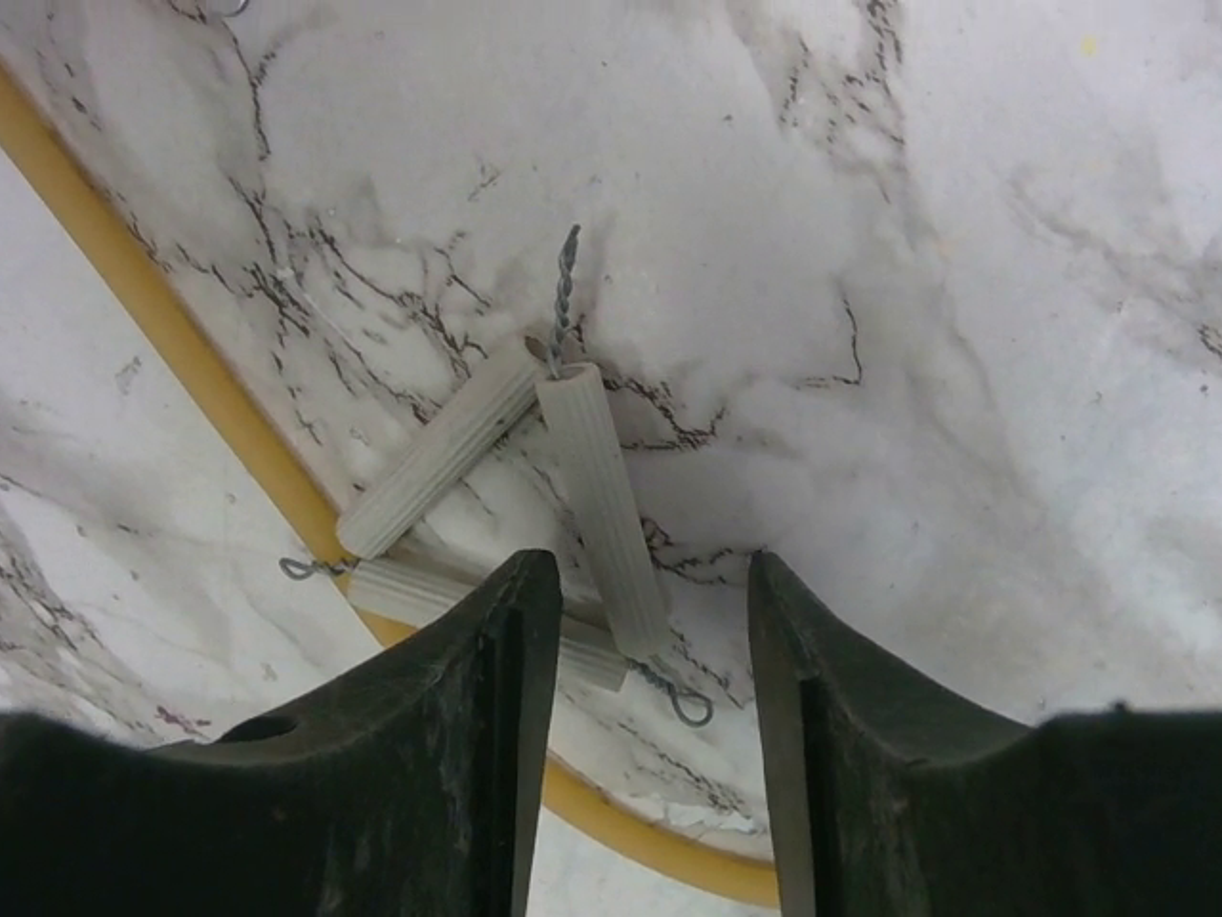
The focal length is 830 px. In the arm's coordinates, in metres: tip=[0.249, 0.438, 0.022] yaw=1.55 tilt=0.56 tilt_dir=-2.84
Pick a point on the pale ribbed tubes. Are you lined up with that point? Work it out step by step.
Pale ribbed tubes: pixel (602, 488)
Where the gripper would land: (652, 566)
Gap right in the image ≈ -0.007 m
Gap up in the image ≈ 0.016 m
Image right, in the arm's axes = (cos(yaw), sin(yaw)) = (cos(1.55), sin(1.55)) = (0.021, 1.000)
Image up, in the arm's axes = (-sin(yaw), cos(yaw)) = (-1.000, 0.021)
Move = gap right * image right + gap up * image up = -0.007 * (0.021, 1.000) + 0.016 * (-1.000, 0.021) = (-0.016, -0.007) m
Target = tip + move = (0.249, 0.438) + (-0.016, -0.007) = (0.233, 0.431) m
Distance to move = sqrt((-0.016)^2 + (-0.007)^2) = 0.017 m
Lined up (within 0.02 m)? 0.017 < 0.02, so yes
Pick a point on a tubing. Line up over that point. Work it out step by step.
Tubing: pixel (191, 363)
Where the gripper would land: (652, 566)
Gap right in the image ≈ -0.088 m
Gap up in the image ≈ 0.034 m
Image right, in the arm's axes = (cos(yaw), sin(yaw)) = (cos(1.55), sin(1.55)) = (0.021, 1.000)
Image up, in the arm's axes = (-sin(yaw), cos(yaw)) = (-1.000, 0.021)
Move = gap right * image right + gap up * image up = -0.088 * (0.021, 1.000) + 0.034 * (-1.000, 0.021) = (-0.036, -0.087) m
Target = tip + move = (0.249, 0.438) + (-0.036, -0.087) = (0.213, 0.351) m
Distance to move = sqrt((-0.036)^2 + (-0.087)^2) = 0.094 m
Already lined up (within 0.02 m)? 0.094 >= 0.02, so no
